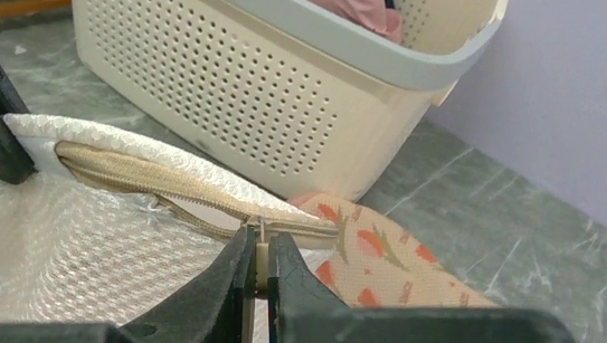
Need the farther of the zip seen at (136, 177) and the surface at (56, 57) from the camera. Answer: surface at (56, 57)
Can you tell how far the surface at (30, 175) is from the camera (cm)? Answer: 16.5
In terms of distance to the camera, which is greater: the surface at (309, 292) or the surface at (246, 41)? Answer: surface at (246, 41)
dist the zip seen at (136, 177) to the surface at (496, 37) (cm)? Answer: 49.5
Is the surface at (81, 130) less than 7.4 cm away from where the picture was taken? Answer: nope
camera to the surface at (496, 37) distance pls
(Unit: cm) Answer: 54.1
